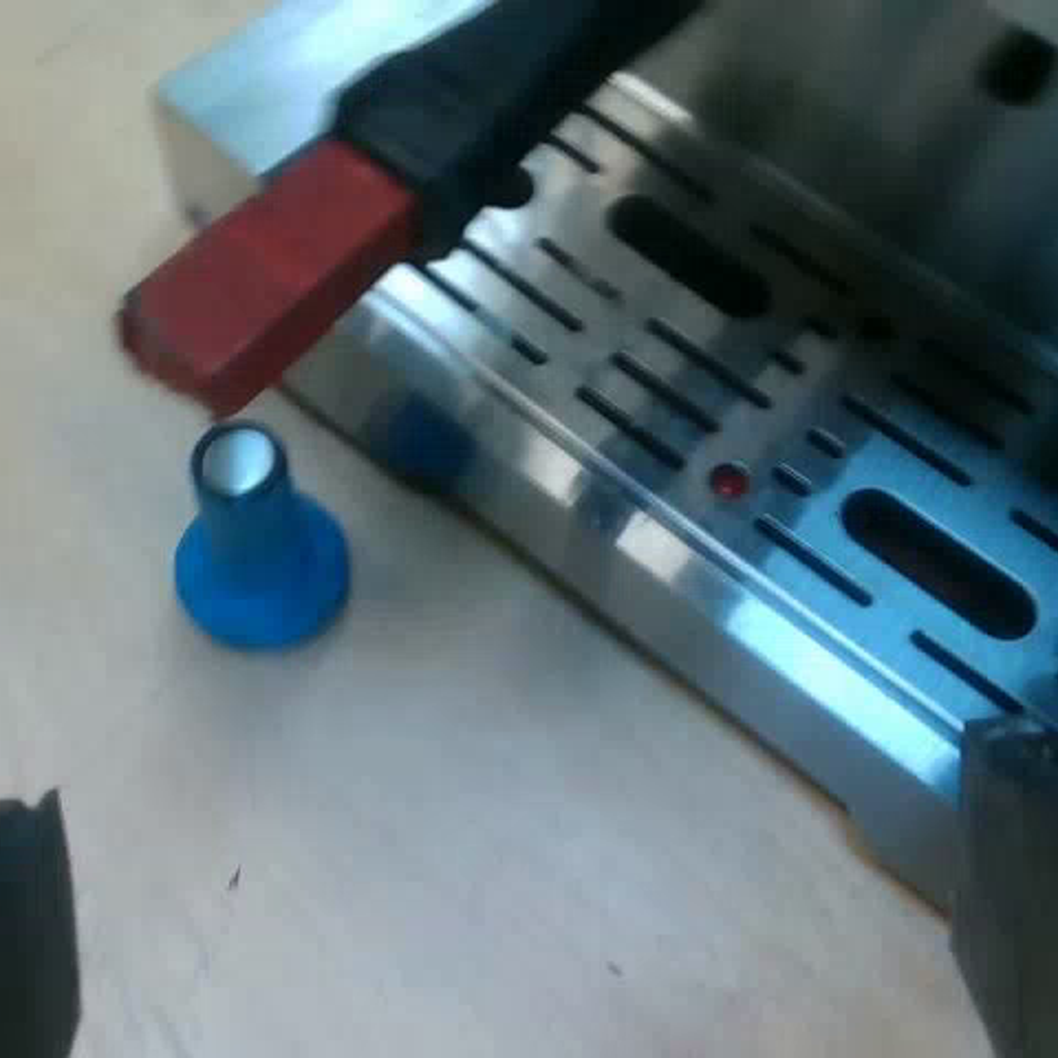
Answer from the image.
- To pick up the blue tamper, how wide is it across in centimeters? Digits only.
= 4.6
